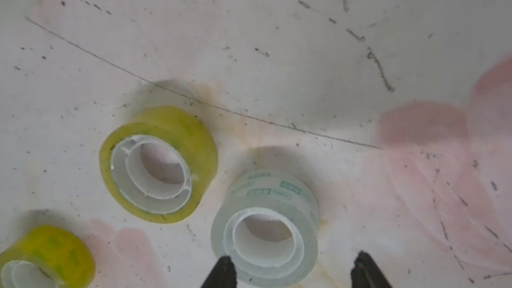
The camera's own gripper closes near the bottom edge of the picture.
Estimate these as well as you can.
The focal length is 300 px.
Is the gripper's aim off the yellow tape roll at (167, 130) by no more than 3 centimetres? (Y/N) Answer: N
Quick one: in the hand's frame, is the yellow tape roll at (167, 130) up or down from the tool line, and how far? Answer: up: 2.4 centimetres
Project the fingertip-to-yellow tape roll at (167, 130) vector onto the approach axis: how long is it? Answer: around 3.9 centimetres
